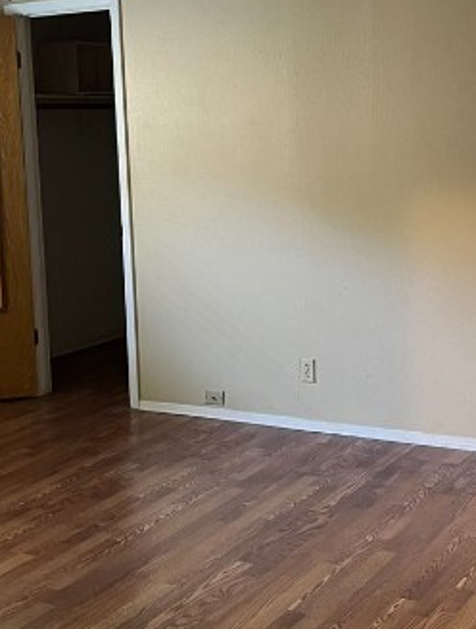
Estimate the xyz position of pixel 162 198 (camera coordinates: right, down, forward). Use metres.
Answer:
(-0.39, -0.60, 5.57)

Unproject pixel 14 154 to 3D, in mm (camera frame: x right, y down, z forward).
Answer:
(-1214, -872, 5804)

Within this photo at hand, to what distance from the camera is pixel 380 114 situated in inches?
194

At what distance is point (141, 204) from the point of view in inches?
222

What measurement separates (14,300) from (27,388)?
50 centimetres

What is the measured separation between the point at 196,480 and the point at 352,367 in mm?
1014

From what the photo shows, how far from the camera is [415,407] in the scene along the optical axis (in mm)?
5073

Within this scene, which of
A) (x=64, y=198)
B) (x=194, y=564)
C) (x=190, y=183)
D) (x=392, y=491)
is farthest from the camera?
(x=64, y=198)

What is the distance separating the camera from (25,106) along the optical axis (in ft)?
19.1

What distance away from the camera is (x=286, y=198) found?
5216 mm

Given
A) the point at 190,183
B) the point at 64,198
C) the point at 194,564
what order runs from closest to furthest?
the point at 194,564
the point at 190,183
the point at 64,198

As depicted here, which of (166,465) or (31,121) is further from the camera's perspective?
(31,121)

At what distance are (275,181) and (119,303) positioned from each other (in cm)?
269

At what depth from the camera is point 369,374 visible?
516 cm

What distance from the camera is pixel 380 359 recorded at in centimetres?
511

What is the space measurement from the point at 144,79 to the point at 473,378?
7.26 feet

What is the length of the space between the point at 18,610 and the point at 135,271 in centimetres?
258

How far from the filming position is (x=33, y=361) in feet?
19.7

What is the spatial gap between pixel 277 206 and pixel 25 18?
1830 millimetres

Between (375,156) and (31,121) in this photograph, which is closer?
(375,156)

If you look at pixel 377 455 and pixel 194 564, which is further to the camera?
pixel 377 455

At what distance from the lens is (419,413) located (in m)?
5.07

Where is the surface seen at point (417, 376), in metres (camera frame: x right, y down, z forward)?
(0.82, 0.28, 5.04)
